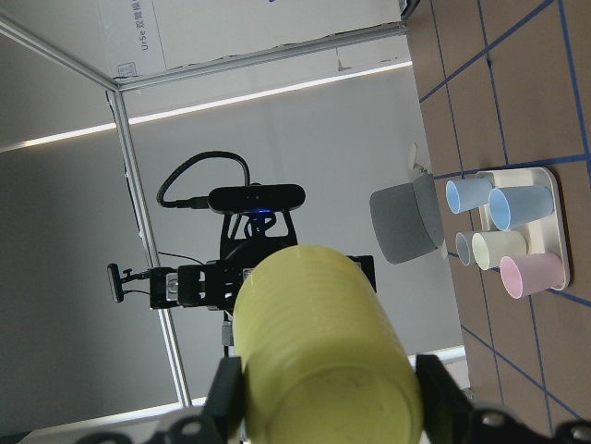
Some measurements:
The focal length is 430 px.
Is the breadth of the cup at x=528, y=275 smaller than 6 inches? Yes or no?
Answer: Yes.
